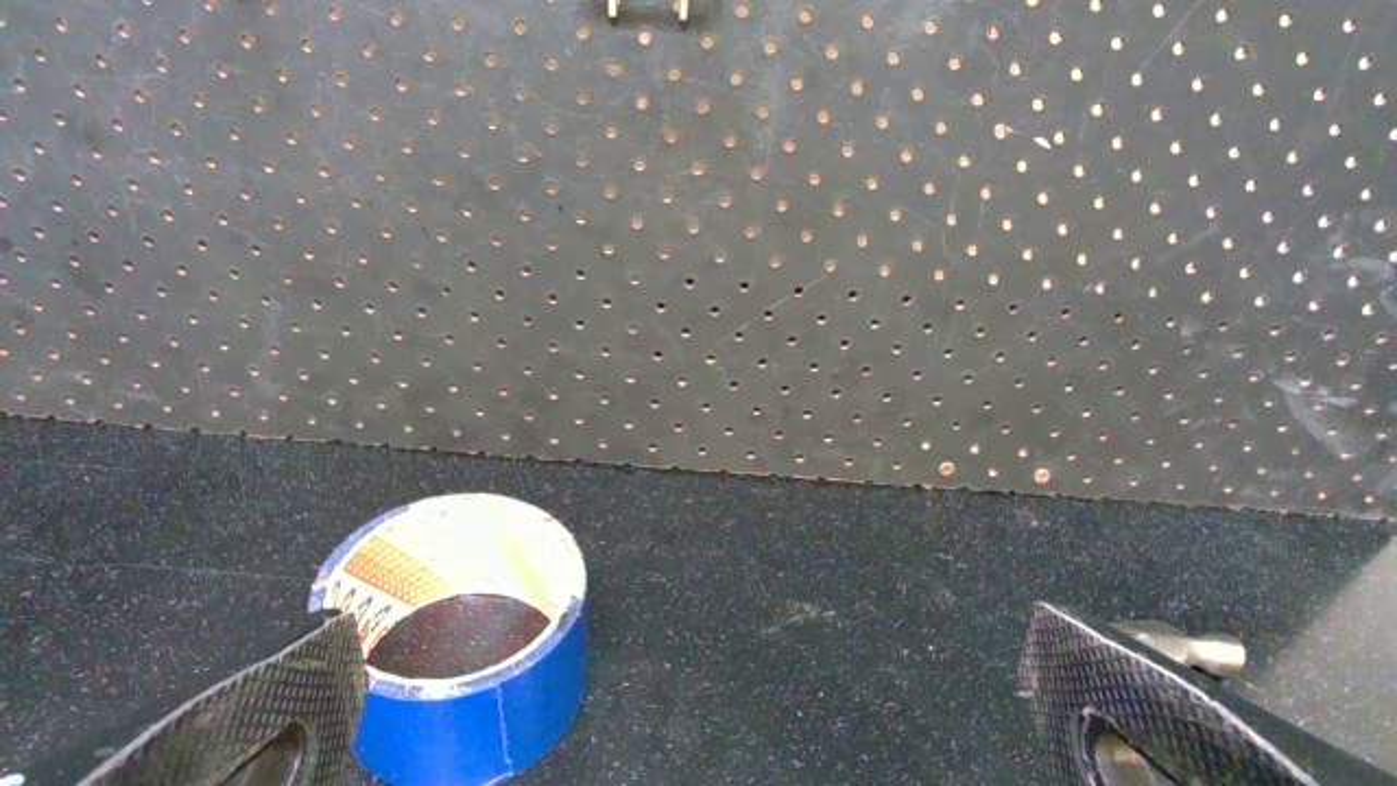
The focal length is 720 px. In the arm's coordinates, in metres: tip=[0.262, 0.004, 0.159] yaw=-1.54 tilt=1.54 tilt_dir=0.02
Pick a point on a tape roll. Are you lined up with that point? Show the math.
Tape roll: at (457, 634)
Spot straight below the gripper: below the image
Gap right in the image ≈ -0.084 m
Gap up in the image ≈ 0.124 m
Image right, in the arm's axes = (cos(yaw), sin(yaw)) = (cos(-1.54), sin(-1.54)) = (0.031, -1.000)
Image up, in the arm's axes = (-sin(yaw), cos(yaw)) = (1.000, 0.031)
Move = gap right · image right + gap up · image up = -0.084 · (0.031, -1.000) + 0.124 · (1.000, 0.031) = (0.121, 0.088) m
Goal = tip + move = (0.262, 0.004) + (0.121, 0.088) = (0.383, 0.092) m
Length of the move = √(0.121² + 0.088²) = 0.150 m
Lined up (within 0.02 m)? 0.150 ≥ 0.02, so no
